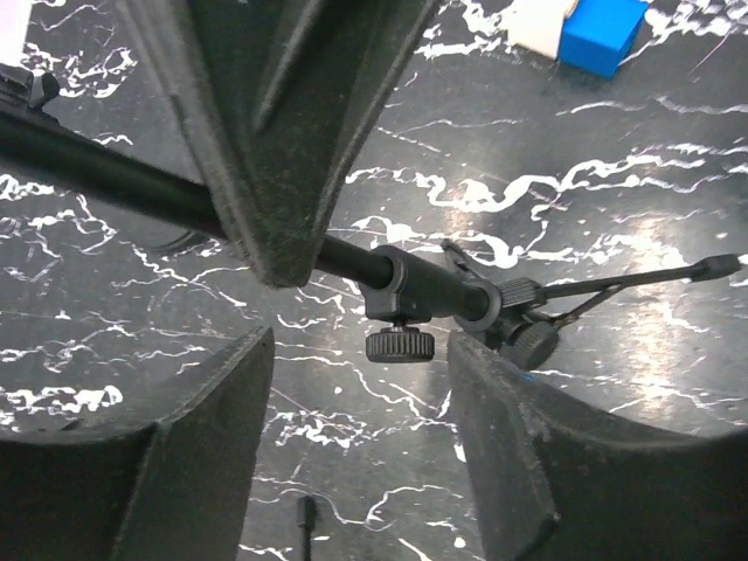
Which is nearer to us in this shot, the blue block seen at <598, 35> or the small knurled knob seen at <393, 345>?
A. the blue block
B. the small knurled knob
B.
